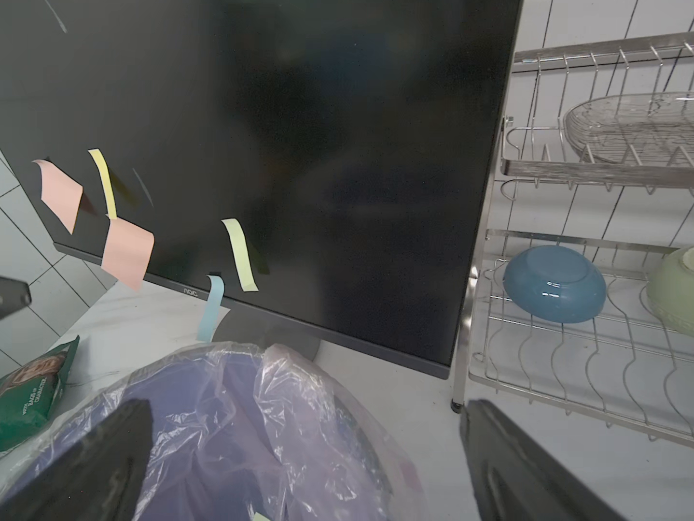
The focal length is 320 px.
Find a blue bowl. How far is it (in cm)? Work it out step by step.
Position in the image: (554, 282)
Opposite edges: (544, 319), (567, 248)
Size in the image = √((567 − 544)² + (319 − 248)²) = 75 px
Physical size ≈ 10.1 cm
Distance from the camera = focal length × physical size ÷ size in the image = 320 × 10.1 ÷ 75 = 43.1 cm
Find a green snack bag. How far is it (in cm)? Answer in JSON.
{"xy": [4, 413], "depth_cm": 48.8}
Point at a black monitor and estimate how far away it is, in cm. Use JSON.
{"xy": [280, 82], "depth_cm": 21.8}
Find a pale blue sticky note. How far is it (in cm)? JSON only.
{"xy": [210, 318], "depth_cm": 36.4}
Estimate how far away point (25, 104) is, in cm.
35.6
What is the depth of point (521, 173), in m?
0.226
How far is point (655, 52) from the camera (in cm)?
33.5
